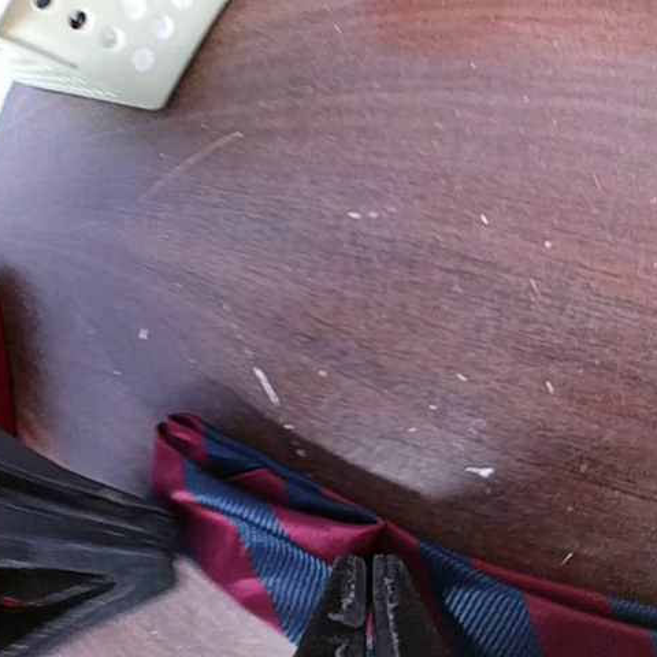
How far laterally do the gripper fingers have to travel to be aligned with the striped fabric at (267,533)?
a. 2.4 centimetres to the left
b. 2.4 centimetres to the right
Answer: a
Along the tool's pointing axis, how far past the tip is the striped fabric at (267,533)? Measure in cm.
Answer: 1.1 centimetres.
